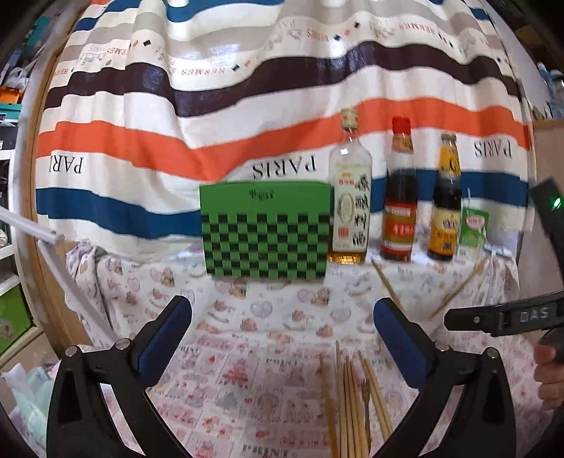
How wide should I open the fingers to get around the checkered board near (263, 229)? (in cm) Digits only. 17.1
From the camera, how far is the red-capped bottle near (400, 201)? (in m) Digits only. 0.318
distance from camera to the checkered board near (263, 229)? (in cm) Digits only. 28.1
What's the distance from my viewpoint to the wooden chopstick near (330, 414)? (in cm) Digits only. 20.0
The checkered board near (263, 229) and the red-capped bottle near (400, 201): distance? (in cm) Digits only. 23.0
